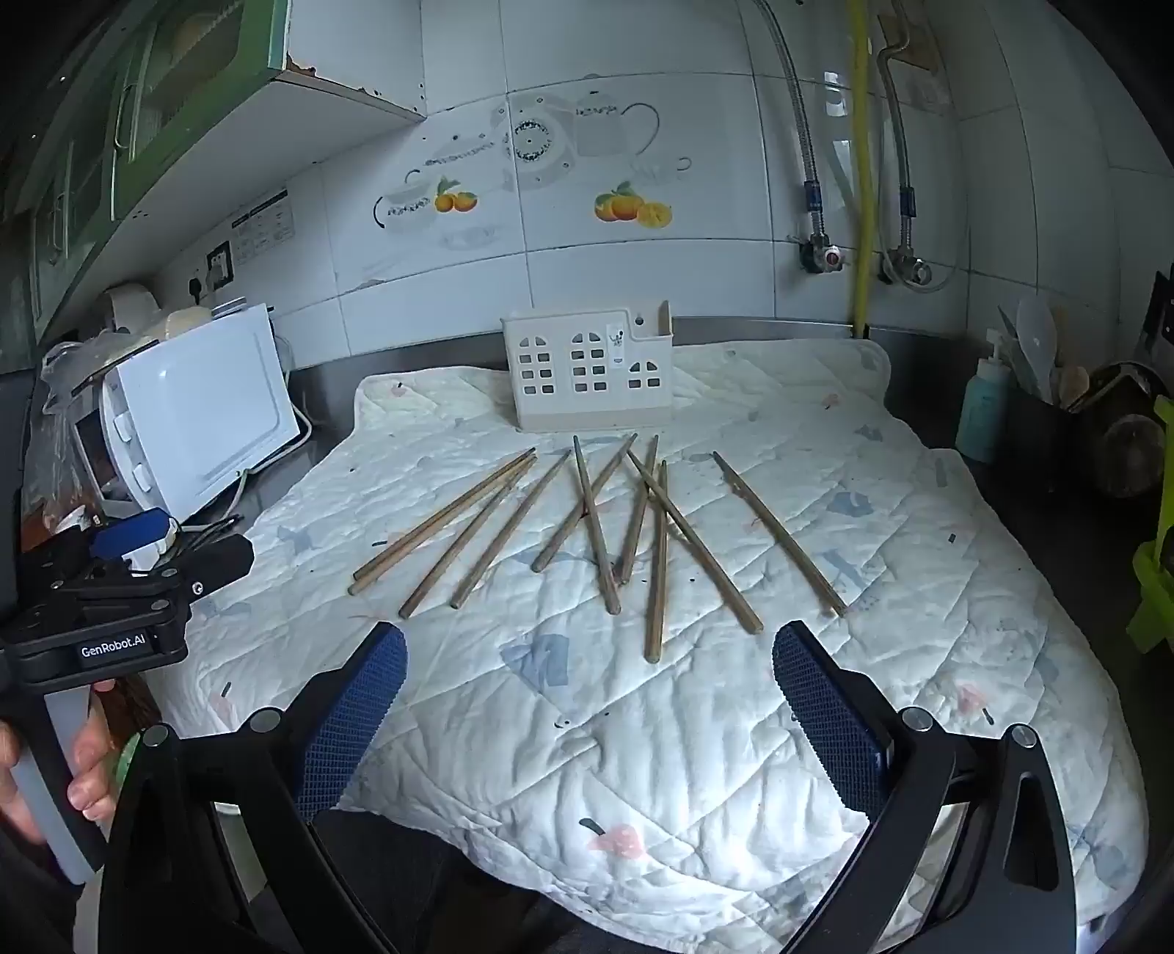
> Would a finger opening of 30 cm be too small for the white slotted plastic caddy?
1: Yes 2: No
2
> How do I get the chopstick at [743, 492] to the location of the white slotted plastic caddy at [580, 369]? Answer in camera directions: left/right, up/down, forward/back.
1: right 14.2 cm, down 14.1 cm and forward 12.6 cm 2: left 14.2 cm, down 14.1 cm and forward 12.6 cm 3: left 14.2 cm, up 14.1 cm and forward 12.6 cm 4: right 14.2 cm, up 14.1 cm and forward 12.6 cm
3
